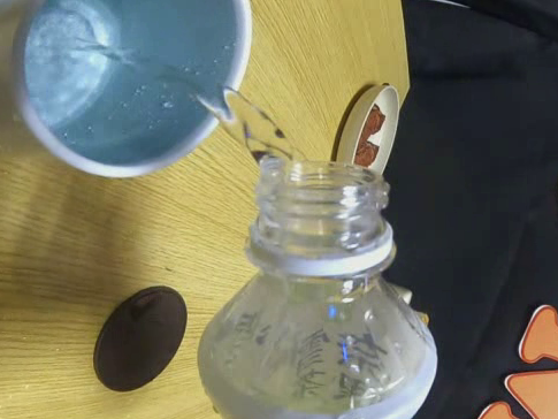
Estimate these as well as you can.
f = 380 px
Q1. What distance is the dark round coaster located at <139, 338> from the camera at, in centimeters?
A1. 26.5

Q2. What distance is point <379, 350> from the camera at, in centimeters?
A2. 7.5

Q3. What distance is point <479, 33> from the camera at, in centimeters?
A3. 78.3

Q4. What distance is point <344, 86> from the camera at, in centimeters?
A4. 43.9

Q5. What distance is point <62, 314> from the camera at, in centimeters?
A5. 19.4

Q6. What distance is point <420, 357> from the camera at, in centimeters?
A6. 7.8

